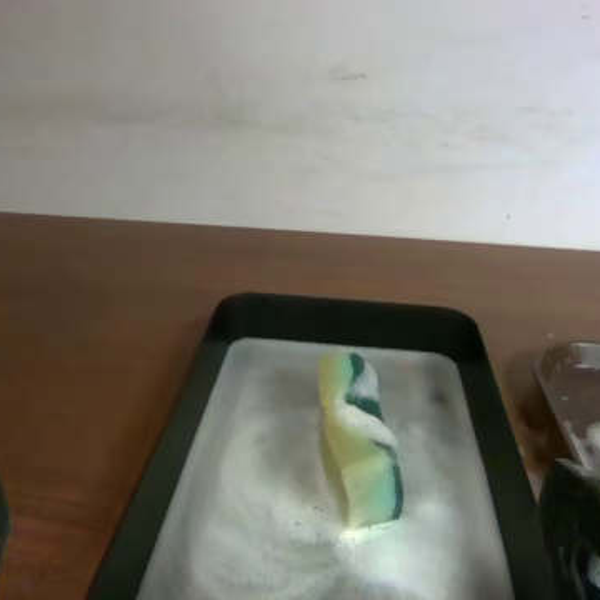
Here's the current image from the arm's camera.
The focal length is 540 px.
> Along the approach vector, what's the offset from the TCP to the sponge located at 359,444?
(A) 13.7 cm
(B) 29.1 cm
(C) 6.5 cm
(A)
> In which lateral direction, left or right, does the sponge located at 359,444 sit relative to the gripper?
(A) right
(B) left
(A)
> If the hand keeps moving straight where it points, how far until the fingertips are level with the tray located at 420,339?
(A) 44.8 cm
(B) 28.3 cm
(B)
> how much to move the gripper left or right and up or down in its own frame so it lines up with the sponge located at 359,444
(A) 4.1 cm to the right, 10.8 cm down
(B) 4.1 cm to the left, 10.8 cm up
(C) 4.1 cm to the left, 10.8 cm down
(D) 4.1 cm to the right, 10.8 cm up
(A)
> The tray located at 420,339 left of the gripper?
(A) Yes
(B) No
(B)
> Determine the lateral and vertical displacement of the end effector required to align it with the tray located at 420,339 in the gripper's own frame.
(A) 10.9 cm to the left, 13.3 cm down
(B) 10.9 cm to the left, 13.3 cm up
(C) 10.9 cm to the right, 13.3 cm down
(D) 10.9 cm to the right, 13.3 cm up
(C)
